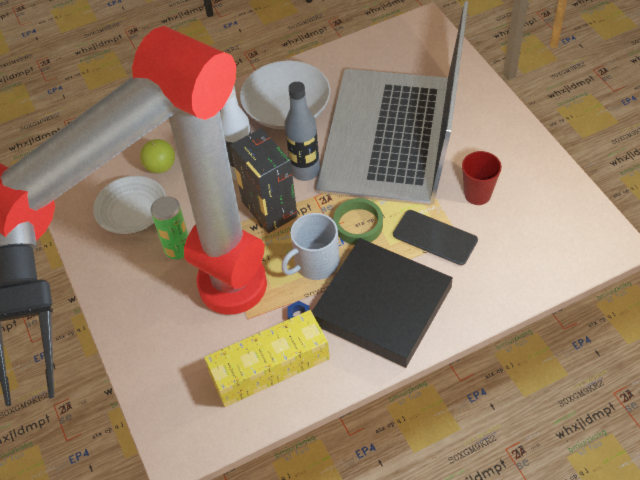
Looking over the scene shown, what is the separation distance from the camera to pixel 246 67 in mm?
3263

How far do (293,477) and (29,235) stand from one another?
1.286m

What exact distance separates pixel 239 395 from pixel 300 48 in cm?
202.5

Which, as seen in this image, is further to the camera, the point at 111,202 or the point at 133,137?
the point at 111,202

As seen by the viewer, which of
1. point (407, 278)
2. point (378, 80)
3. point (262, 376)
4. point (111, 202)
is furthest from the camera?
point (378, 80)

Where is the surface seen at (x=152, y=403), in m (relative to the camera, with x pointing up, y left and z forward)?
(-0.278, 0.285, 1.543)

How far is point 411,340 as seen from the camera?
1.543 m

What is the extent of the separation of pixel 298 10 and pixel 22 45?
1.044 meters

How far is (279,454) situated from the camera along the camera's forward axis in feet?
7.893

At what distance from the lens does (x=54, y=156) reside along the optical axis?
1.257m

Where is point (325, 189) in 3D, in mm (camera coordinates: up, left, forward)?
(99, -11, 1774)

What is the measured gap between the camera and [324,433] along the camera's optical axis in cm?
243.3

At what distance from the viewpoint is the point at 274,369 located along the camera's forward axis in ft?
4.952

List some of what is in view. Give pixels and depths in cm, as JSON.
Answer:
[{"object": "bowl", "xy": [273, 91], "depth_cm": 194.5}]

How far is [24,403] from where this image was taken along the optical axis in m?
2.534

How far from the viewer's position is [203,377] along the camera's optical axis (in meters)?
1.566

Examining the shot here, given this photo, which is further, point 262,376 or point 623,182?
point 623,182

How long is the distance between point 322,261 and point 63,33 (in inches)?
86.85
